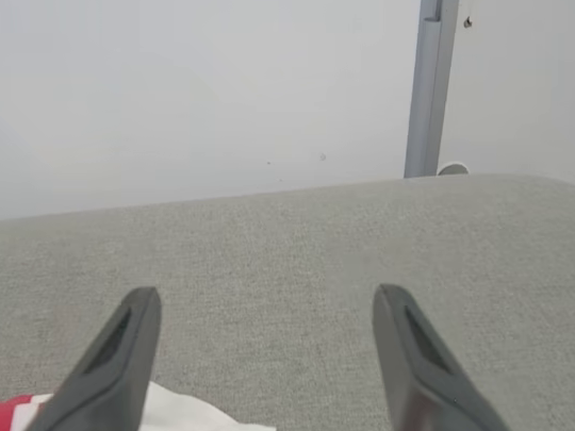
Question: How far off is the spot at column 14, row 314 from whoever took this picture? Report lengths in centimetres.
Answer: The spot at column 14, row 314 sits about 32.0 cm away.

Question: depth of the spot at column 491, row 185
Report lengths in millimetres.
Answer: The spot at column 491, row 185 sits about 473 mm away.

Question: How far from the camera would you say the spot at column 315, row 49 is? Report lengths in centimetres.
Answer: Maybe 57.0 cm.

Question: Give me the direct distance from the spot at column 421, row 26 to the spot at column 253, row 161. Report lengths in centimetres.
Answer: Somewhere around 24.6 cm.

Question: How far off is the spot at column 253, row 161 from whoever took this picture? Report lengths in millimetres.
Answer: I'd estimate 628 mm.

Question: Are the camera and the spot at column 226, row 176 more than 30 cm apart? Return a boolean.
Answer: True

